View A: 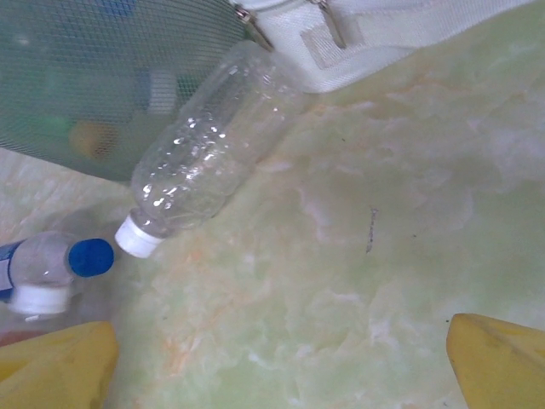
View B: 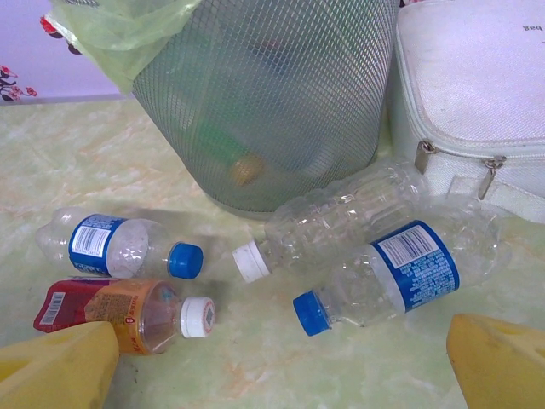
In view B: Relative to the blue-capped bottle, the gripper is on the left.
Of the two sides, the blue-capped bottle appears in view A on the left.
